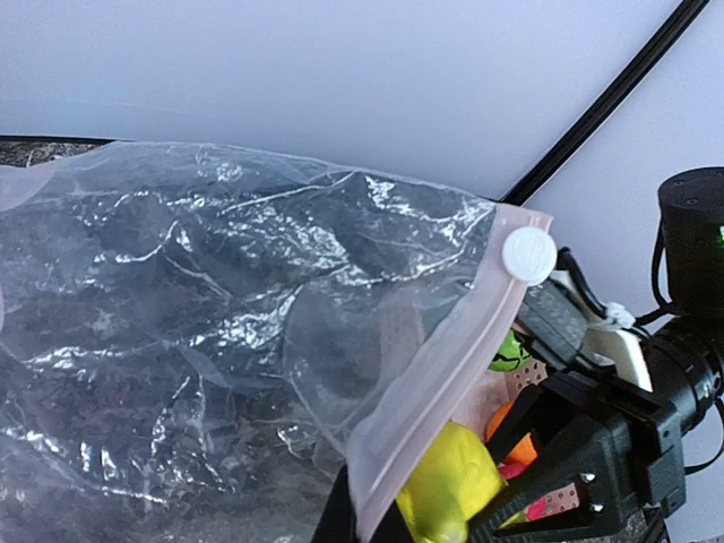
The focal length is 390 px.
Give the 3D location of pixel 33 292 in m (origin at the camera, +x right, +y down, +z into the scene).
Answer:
(-0.284, 0.017, 0.265)

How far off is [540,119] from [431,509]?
0.706 metres

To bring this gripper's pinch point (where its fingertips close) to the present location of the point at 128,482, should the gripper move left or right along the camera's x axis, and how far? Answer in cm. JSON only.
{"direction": "left", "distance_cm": 17.1}

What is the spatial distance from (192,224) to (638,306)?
28.36 inches

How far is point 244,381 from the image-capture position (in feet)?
1.063

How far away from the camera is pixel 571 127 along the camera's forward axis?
2.189 ft

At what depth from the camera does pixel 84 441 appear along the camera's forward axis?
22.8cm

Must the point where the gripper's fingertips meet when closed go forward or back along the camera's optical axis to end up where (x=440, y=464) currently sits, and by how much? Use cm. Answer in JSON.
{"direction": "forward", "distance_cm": 4.2}

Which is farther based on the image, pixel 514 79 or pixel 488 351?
pixel 514 79

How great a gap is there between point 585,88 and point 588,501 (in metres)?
0.721

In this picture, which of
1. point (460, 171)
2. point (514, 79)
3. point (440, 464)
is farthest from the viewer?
point (460, 171)

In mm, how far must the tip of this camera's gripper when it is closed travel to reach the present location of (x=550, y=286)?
97

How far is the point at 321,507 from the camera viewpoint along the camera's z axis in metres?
0.287

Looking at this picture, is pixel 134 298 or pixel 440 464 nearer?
pixel 440 464

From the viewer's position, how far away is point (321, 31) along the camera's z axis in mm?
404

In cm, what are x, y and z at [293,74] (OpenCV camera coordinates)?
(-7.4, -25.2, 44.4)

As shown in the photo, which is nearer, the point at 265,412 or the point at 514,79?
the point at 265,412

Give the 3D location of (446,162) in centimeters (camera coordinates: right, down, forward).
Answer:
(16.9, -19.9, 66.4)

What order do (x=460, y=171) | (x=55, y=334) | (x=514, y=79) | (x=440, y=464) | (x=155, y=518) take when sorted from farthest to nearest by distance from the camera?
1. (x=460, y=171)
2. (x=514, y=79)
3. (x=55, y=334)
4. (x=155, y=518)
5. (x=440, y=464)

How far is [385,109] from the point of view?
0.533m

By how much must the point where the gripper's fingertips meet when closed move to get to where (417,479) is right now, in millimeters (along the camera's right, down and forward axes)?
(22, 23, 38)

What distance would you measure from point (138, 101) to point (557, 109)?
692mm

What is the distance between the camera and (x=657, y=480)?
113mm

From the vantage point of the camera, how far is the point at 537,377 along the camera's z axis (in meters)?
0.428

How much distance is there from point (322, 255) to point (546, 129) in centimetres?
54.4

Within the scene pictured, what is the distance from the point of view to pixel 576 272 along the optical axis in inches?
5.28

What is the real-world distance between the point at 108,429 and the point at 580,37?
0.802 m
